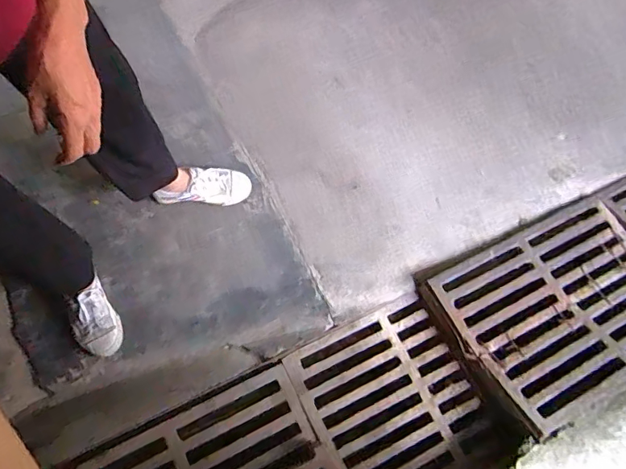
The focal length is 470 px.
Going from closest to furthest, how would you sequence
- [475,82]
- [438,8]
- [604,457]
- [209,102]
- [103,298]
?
[604,457], [103,298], [209,102], [475,82], [438,8]

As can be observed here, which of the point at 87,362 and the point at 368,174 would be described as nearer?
the point at 87,362

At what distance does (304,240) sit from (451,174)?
420mm

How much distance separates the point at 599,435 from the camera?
2.835 ft

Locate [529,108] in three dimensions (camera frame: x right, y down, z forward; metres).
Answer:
(0.595, -0.347, 1.363)

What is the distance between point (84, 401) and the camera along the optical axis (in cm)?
86.4

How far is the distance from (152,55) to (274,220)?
63.1 centimetres

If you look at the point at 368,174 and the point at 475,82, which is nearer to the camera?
the point at 368,174

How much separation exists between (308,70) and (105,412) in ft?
3.35

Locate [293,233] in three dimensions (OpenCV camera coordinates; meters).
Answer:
(-0.047, -0.001, 1.074)

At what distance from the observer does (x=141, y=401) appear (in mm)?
887

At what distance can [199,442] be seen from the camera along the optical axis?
0.85 meters

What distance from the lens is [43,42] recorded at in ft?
1.39

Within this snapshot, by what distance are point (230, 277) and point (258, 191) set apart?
22.2cm

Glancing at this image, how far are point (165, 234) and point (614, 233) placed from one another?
1.04 metres

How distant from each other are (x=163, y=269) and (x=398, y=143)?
2.208ft

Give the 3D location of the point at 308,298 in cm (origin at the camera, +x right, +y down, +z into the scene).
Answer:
(-1.3, 13.9, 101.0)

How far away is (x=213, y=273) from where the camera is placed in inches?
40.88

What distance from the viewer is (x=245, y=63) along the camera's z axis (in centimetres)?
135.8

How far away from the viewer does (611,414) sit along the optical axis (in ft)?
2.91

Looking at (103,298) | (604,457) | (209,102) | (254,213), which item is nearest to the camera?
(604,457)

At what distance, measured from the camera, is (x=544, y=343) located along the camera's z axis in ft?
3.17

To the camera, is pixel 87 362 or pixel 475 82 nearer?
pixel 87 362
